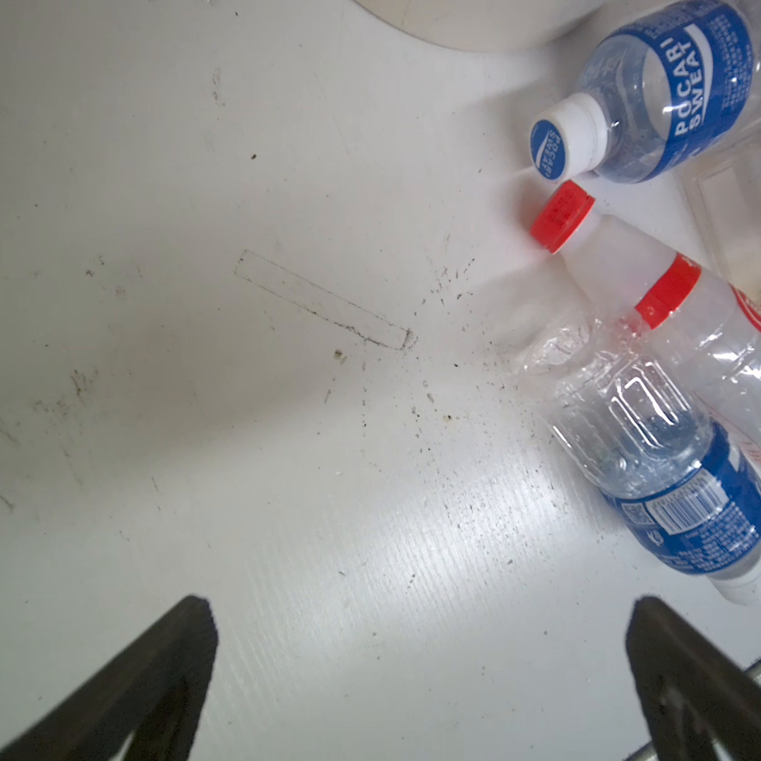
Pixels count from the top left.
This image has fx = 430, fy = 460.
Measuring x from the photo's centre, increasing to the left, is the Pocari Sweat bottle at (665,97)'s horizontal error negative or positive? negative
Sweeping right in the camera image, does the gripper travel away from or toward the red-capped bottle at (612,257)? toward
